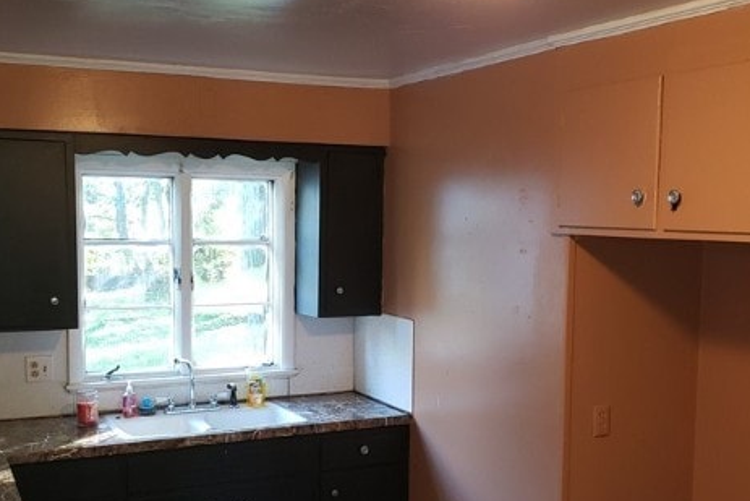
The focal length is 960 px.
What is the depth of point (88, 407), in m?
4.027
